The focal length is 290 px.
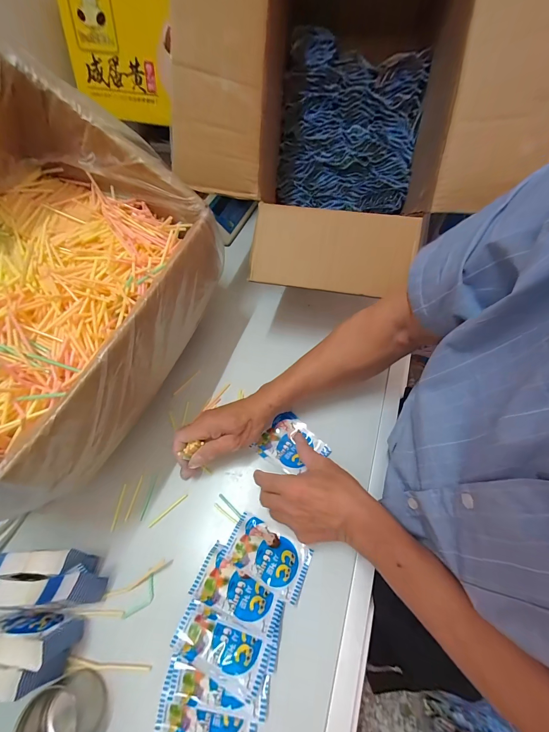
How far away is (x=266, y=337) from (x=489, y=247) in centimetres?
36.2

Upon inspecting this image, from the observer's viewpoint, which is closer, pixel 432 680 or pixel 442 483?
pixel 442 483

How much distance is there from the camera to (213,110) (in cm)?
40.7

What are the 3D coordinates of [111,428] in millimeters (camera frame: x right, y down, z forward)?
(-200, 76, 359)

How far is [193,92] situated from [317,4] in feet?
1.50

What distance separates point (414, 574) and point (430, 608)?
2.9 cm

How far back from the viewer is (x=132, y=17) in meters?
0.47

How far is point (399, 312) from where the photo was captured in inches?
13.90

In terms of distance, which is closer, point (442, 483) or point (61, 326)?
point (442, 483)

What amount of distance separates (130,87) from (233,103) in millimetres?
286

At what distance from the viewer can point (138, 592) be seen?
0.38 meters

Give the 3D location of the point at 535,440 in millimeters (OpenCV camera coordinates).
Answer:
(163, 47, 184)

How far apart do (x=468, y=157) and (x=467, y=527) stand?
461 millimetres

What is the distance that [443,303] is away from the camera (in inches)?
11.22

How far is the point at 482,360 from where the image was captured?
24.8 centimetres

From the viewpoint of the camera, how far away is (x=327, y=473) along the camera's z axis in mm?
353

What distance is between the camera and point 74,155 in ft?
1.31

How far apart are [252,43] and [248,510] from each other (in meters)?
0.65

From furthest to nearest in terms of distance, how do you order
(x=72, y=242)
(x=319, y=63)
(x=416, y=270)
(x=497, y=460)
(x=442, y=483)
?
(x=319, y=63), (x=72, y=242), (x=416, y=270), (x=442, y=483), (x=497, y=460)

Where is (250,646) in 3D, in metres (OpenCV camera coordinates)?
(-0.026, 0.305, 0.319)

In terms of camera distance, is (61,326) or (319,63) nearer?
(61,326)

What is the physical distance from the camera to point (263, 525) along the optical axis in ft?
1.30

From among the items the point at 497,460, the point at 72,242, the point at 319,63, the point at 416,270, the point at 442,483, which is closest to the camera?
the point at 497,460
